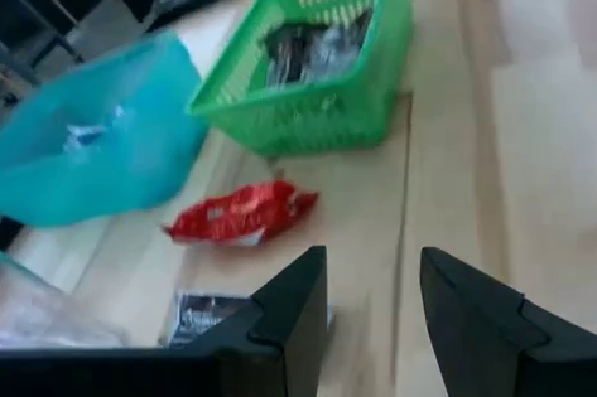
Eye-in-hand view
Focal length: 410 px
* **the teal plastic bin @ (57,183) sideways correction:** left by 0.201 m
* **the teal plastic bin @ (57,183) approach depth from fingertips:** 0.163 m
